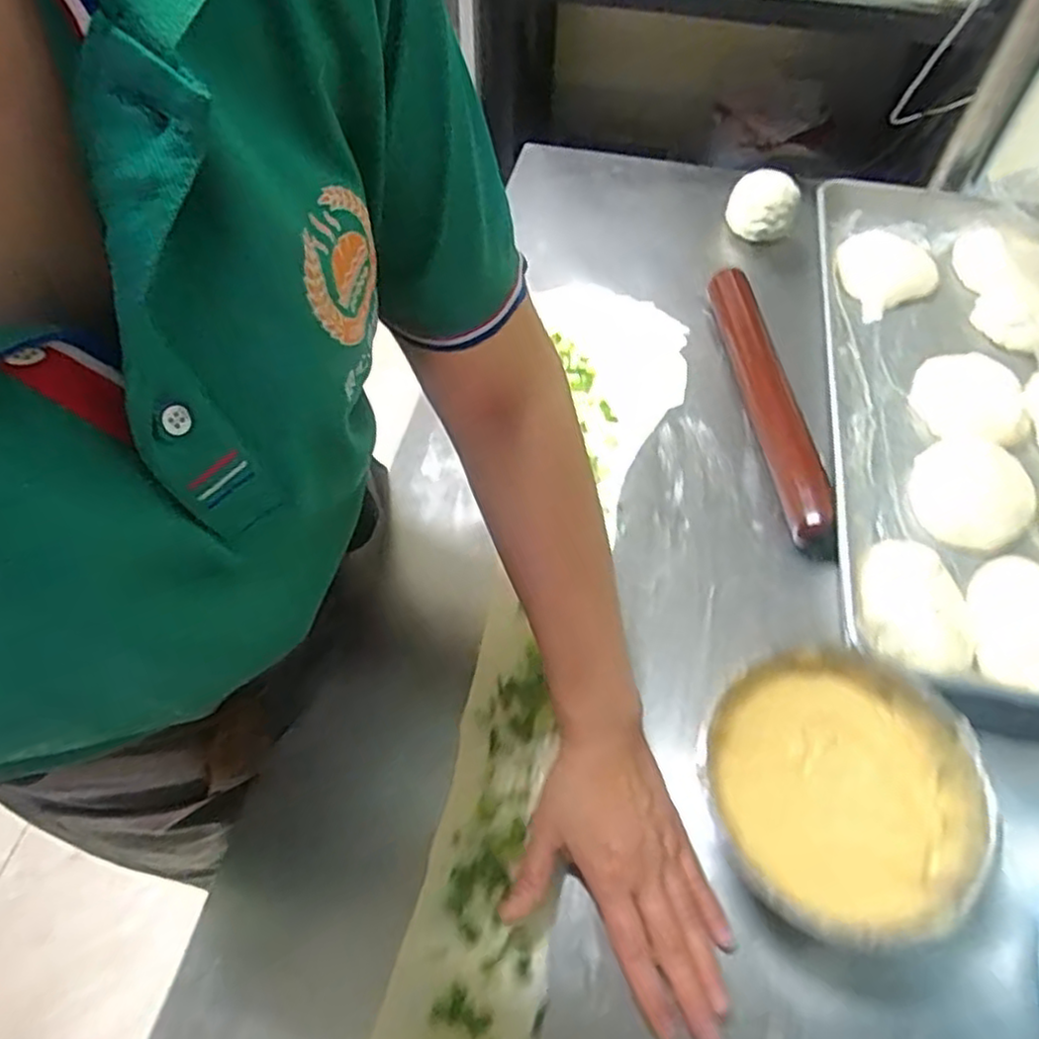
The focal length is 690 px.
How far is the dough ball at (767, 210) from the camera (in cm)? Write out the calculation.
Edges: (726, 206), (799, 206)
Actual size ~ 8.4 cm
Apparent size = 799 - 726 = 73 px
Distance from the camera = focal length * actual size / apparent size = 690 * 8.4 / 73 = 79.4 cm
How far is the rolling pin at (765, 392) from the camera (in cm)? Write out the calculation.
Edges: (722, 269), (824, 546)
Actual size ~ 27.2 cm
Apparent size = sqrt((824 - 722)**2 + (546 - 269)**2) = 295 px
Distance from the camera = focal length * actual size / apparent size = 690 * 27.2 / 295 = 63.6 cm
